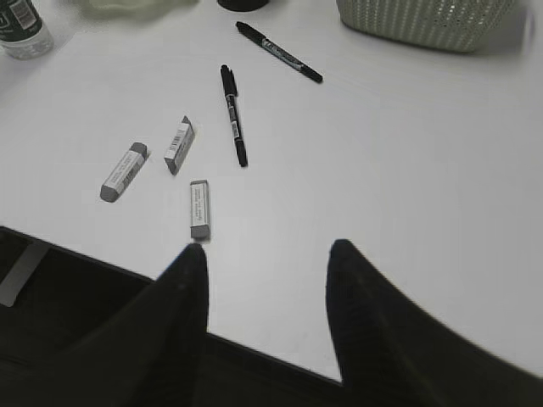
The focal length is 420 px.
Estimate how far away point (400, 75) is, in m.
0.46
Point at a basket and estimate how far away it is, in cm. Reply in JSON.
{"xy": [456, 25], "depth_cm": 43.4}
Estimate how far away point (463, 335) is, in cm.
31.1
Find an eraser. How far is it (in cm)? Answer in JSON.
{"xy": [131, 163], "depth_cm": 39.6}
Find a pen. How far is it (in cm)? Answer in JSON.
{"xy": [257, 37], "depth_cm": 48.9}
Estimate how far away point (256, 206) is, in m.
0.38
